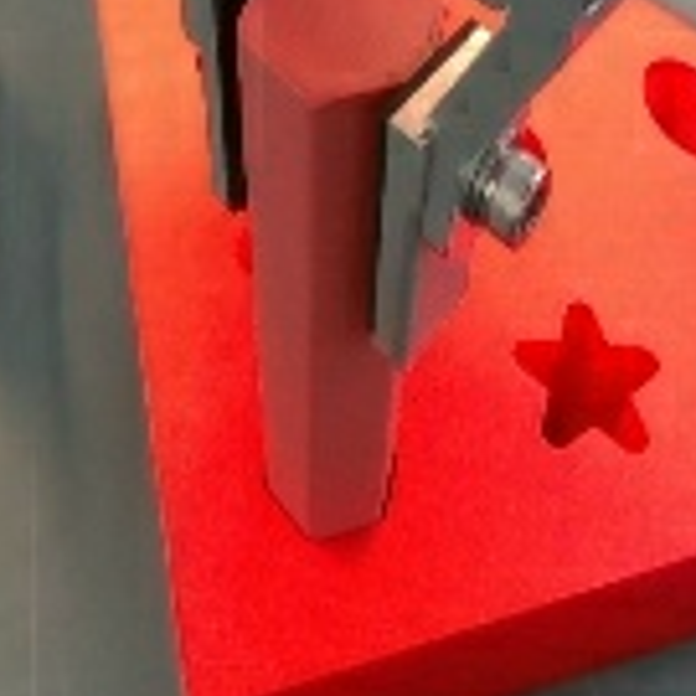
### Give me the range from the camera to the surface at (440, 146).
11.2cm

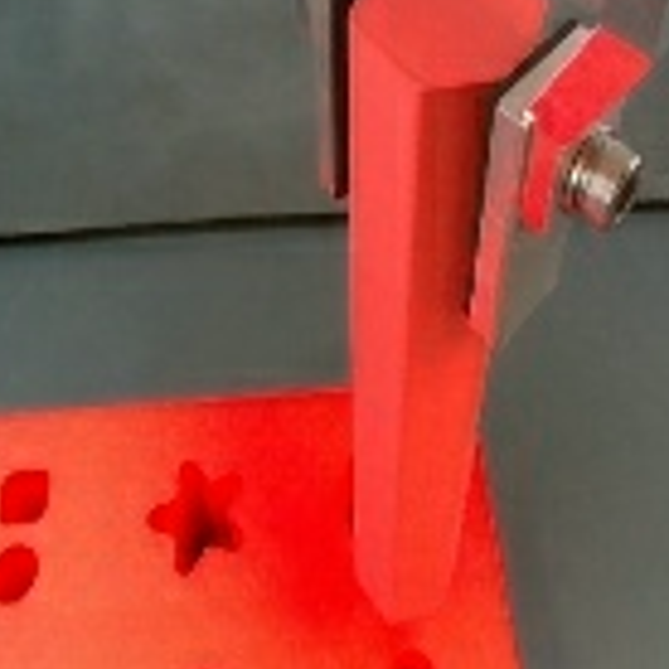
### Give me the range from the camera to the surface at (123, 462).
30.7cm

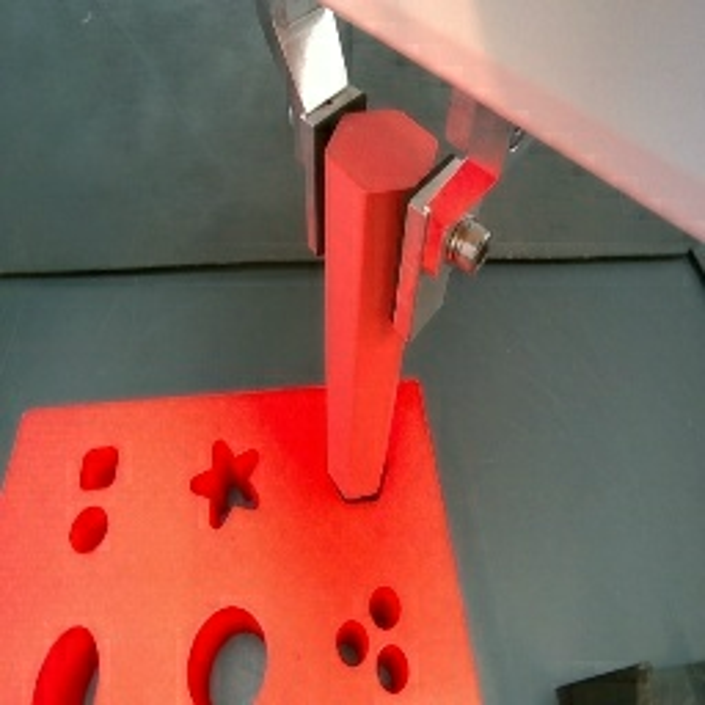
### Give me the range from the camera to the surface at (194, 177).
34.5cm

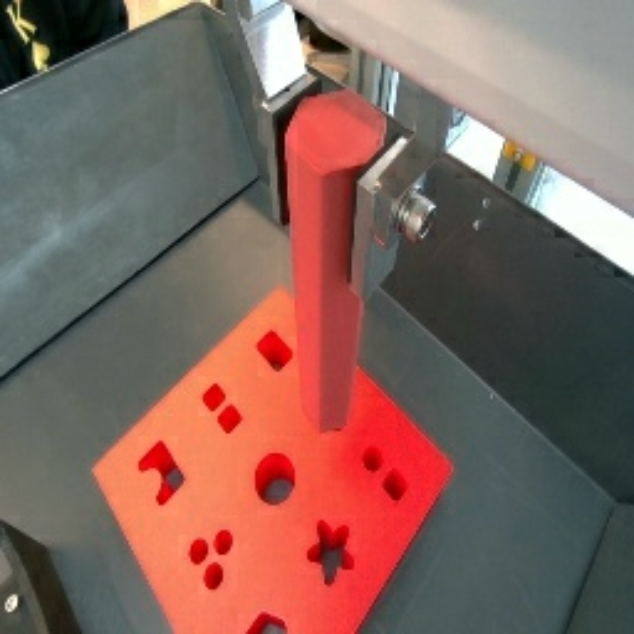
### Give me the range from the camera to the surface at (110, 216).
48.6cm

